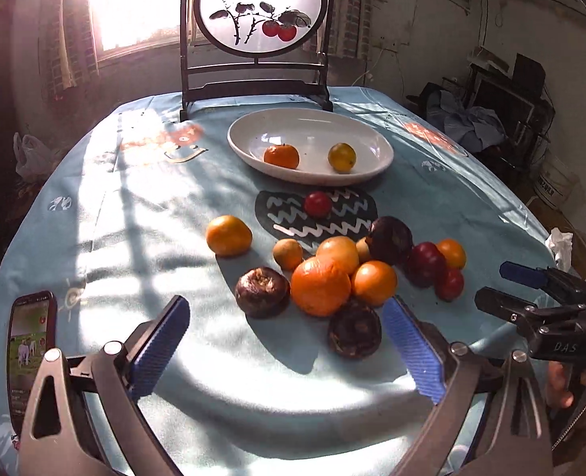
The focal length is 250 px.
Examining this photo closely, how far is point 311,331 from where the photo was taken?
0.184 meters

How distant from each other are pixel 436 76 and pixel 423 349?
5.708 feet

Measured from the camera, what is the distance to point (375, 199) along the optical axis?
307 millimetres

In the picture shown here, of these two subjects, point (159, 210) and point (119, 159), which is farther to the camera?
point (119, 159)

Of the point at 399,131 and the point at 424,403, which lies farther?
the point at 399,131

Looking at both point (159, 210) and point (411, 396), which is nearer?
point (411, 396)

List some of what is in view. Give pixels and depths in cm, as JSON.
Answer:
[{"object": "white dish", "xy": [245, 133], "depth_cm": 37.6}, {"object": "dark fruit", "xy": [355, 329], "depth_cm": 16.8}, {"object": "counter", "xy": [165, 222], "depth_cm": 24.6}]

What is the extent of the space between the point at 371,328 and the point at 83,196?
0.384m

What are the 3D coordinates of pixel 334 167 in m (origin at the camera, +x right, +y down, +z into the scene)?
(0.058, -0.096, 0.325)

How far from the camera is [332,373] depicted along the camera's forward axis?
16.1 centimetres

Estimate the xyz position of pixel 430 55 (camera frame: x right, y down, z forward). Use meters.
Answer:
(0.870, -1.116, 1.035)

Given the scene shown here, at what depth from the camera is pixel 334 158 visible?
1.042 ft

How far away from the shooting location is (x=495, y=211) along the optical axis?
30.6 centimetres

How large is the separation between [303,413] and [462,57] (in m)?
1.948

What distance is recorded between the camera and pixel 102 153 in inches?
12.55

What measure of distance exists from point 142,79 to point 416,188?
1225 mm

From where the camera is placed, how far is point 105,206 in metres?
0.249

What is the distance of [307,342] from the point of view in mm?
178
